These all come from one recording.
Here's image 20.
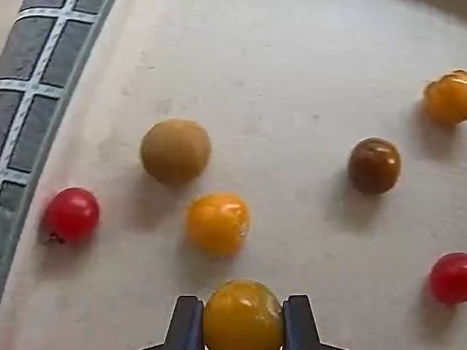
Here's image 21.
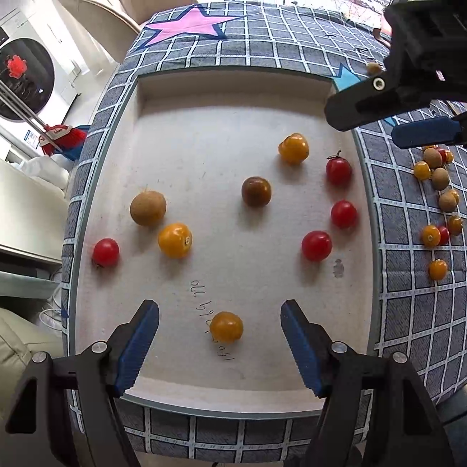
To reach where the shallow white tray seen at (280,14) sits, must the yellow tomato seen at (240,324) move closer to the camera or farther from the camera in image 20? Farther.
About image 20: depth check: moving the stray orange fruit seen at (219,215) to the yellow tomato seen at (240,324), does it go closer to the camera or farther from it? Closer.
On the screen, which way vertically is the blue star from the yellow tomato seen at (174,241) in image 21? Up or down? Up.
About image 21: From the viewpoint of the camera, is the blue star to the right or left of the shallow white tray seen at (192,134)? Right.
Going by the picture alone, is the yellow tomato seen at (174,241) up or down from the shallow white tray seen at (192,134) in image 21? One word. Down.
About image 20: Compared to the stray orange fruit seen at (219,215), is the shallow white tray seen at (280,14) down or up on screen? Up.
